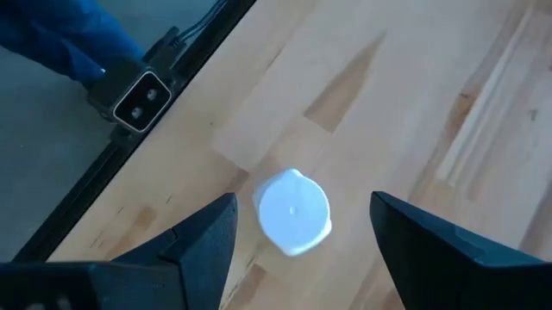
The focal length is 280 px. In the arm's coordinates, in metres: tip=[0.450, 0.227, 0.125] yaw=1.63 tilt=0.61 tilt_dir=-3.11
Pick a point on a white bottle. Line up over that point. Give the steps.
White bottle: pixel (294, 212)
Spot straight below the gripper: (299, 210)
Gap right in the picture ≈ -0.003 m
Gap up in the picture ≈ -0.001 m
Picture right, in the arm's axes = (cos(yaw), sin(yaw)) = (cos(1.63), sin(1.63)) = (-0.059, 0.998)
Picture up, in the arm's axes = (-sin(yaw), cos(yaw)) = (-0.998, -0.059)
Move = gap right × picture right + gap up × picture up = -0.003 × (-0.059, 0.998) + (-0.001) × (-0.998, -0.059) = (0.001, -0.003) m
Goal = tip + move = (0.450, 0.227) + (0.001, -0.003) = (0.451, 0.224) m
Length of the move = √(0.001² + (-0.003)²) = 0.003 m
Lined up to begin with (within 0.02 m)? 0.003 < 0.02, so yes
